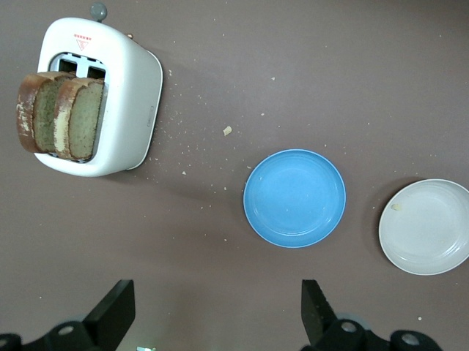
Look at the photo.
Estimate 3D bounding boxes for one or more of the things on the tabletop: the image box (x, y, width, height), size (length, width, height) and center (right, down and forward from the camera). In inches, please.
blue plate: [243, 149, 103, 99]; [7.6, 7.6, 0.7]; [4.6, 1.9, 22.3] in

